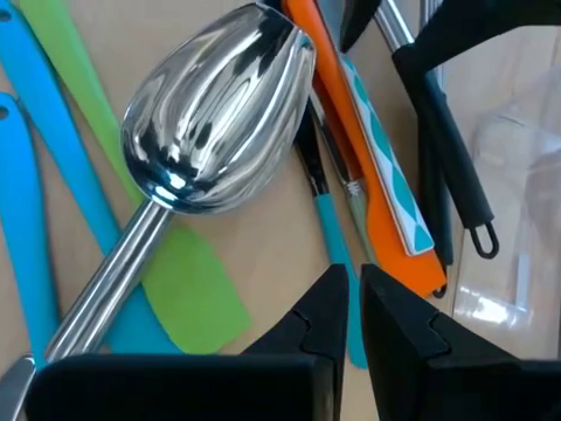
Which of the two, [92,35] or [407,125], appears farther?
[407,125]

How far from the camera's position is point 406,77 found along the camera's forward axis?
0.227 metres

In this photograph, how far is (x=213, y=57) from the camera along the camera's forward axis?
16.8 cm

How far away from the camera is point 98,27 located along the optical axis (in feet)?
0.662

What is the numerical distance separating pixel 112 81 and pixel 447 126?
189 mm

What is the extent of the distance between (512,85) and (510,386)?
0.316m

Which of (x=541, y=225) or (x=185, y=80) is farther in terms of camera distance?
(x=541, y=225)

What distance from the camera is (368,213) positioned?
0.223 m

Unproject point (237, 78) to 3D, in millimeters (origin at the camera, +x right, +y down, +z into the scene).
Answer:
(-18, -57, 167)

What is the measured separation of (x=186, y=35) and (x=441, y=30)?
0.139 metres

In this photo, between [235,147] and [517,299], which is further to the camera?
[517,299]

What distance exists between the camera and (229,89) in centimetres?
16.7

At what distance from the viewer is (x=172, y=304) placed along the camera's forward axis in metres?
0.187

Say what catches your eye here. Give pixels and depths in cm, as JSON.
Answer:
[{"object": "silver spoon", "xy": [220, 117], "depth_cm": 16.5}, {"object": "green spatula", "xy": [189, 281], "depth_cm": 19.1}]

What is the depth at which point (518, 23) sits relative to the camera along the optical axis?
16.3 centimetres

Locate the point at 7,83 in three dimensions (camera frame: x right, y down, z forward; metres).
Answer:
(-0.126, -0.059, 0.186)

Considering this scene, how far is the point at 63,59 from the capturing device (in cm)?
18.9

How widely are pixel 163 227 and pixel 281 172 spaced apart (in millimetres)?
71
